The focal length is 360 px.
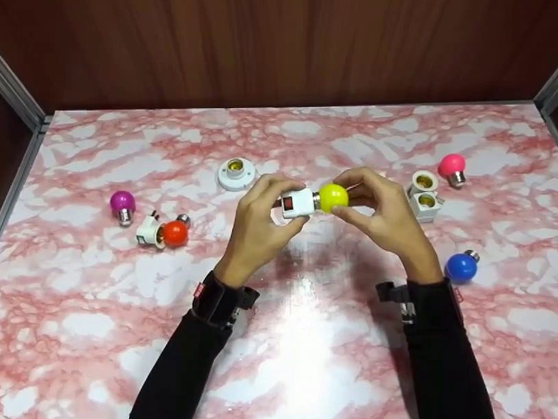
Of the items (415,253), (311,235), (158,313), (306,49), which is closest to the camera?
(415,253)

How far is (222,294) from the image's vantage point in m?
0.44

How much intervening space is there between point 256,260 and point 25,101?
693 millimetres

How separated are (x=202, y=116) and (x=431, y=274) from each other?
1.919 ft

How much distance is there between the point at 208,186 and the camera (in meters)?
0.71

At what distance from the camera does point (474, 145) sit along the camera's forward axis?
769mm

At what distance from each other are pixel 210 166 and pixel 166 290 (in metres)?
0.27

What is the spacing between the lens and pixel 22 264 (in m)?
0.62

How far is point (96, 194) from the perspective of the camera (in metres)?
0.70

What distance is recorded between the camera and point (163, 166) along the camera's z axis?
737mm

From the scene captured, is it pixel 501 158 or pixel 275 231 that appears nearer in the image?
pixel 275 231

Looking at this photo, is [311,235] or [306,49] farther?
[306,49]

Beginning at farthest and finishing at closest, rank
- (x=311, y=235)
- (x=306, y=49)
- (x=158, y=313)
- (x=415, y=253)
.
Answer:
(x=306, y=49) > (x=311, y=235) > (x=158, y=313) > (x=415, y=253)

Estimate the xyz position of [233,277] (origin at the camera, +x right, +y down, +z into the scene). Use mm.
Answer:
(-59, 87, 464)

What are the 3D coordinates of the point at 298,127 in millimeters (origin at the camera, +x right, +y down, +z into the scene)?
(42, -181, 791)

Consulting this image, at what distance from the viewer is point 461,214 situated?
68.0cm

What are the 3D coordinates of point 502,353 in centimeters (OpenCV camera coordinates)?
(33.9, 21.7, 56.0)

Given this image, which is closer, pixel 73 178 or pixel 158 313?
pixel 158 313

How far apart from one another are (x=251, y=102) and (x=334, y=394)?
24.24 inches

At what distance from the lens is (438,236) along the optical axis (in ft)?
2.16

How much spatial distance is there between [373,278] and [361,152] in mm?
274

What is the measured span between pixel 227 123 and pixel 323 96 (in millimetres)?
231

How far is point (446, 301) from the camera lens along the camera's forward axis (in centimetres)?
45.2
